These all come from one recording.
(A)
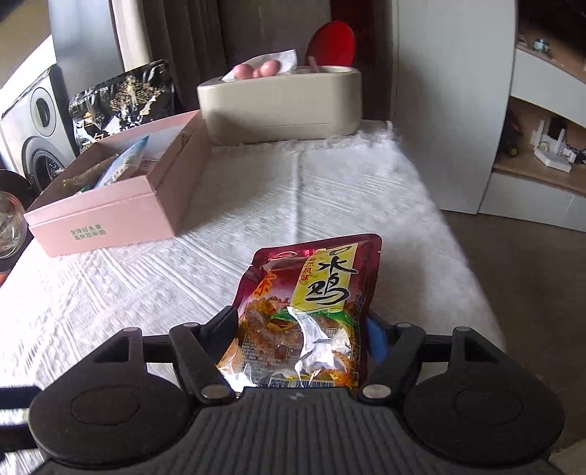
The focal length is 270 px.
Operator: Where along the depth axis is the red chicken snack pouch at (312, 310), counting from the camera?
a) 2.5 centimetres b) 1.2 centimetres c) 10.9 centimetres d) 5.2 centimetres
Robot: c) 10.9 centimetres
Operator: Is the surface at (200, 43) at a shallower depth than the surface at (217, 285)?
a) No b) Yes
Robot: a) No
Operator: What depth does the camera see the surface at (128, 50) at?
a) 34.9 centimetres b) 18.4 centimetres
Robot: a) 34.9 centimetres
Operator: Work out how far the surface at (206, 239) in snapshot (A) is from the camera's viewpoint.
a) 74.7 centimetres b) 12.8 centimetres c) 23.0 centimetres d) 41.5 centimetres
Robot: c) 23.0 centimetres
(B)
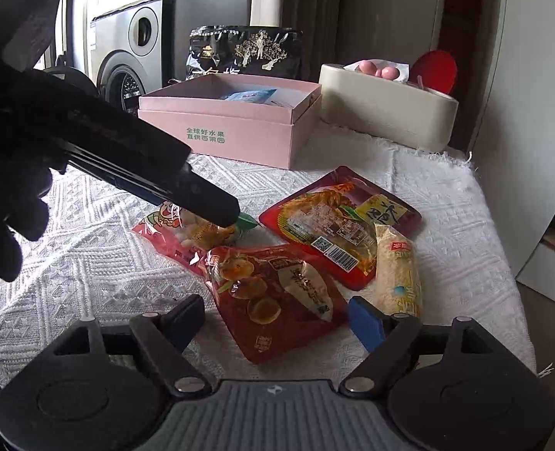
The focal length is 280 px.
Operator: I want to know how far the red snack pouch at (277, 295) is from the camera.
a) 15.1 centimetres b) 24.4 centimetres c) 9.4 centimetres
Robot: a) 15.1 centimetres
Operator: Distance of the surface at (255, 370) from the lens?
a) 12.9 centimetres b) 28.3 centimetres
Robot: a) 12.9 centimetres
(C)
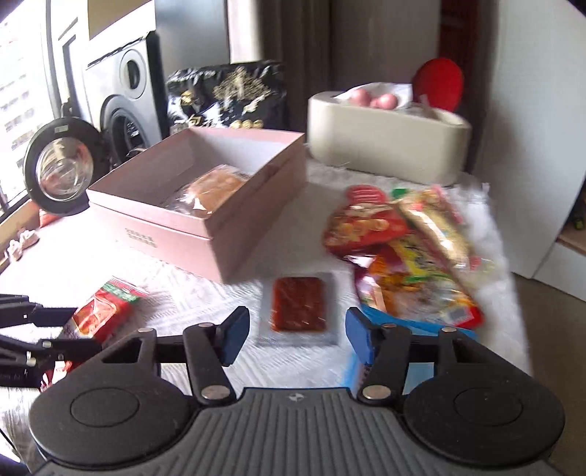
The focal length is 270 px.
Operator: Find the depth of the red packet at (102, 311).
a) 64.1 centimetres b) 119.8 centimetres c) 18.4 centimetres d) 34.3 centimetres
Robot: c) 18.4 centimetres
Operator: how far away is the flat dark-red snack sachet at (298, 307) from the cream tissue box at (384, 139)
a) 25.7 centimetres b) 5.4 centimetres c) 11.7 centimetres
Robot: a) 25.7 centimetres
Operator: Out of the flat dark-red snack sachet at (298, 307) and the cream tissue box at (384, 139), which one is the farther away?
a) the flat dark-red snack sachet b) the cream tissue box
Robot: b) the cream tissue box
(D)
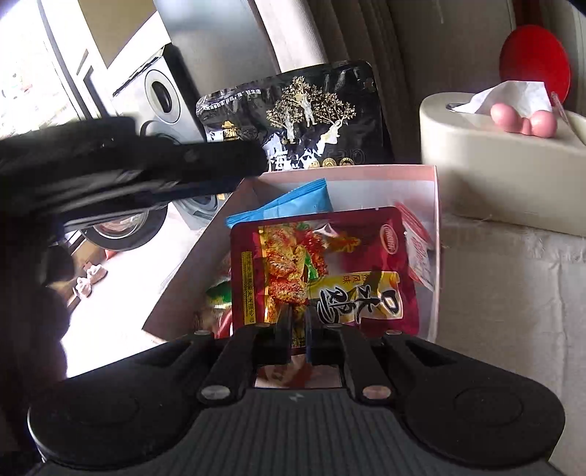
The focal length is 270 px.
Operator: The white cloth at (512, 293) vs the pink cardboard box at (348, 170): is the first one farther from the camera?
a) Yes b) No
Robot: b) No
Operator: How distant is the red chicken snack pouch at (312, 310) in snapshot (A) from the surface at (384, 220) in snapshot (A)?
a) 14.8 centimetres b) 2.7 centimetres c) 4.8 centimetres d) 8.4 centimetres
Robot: a) 14.8 centimetres
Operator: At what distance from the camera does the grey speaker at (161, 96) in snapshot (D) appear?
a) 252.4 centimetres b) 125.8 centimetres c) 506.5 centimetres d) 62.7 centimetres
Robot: d) 62.7 centimetres
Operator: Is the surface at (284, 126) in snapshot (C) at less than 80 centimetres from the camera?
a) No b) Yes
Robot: b) Yes
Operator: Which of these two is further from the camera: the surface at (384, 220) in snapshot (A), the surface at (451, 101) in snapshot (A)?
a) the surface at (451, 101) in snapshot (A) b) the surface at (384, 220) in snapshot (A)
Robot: a) the surface at (451, 101) in snapshot (A)
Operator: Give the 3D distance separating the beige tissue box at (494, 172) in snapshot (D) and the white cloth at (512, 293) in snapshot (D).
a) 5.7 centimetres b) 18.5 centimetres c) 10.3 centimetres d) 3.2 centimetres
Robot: c) 10.3 centimetres
